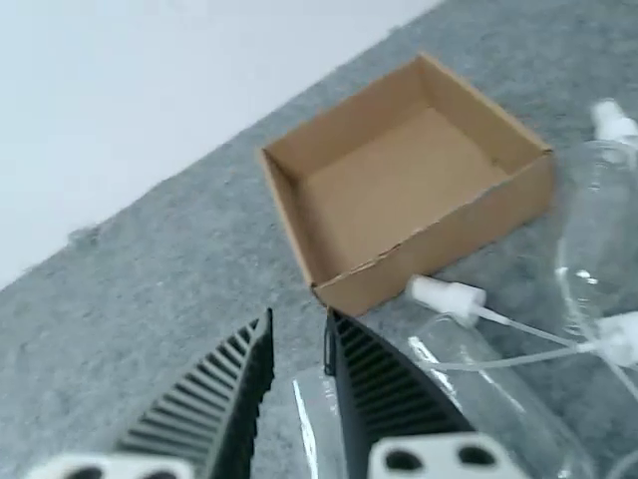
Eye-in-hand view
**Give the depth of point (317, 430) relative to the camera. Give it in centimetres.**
28.0 cm

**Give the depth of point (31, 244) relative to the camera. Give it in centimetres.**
54.0 cm

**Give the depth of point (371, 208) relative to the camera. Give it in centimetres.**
36.5 cm

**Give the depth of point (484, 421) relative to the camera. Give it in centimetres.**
24.2 cm

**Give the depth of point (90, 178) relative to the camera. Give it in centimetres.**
50.8 cm

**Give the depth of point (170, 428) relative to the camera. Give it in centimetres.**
8.2 cm

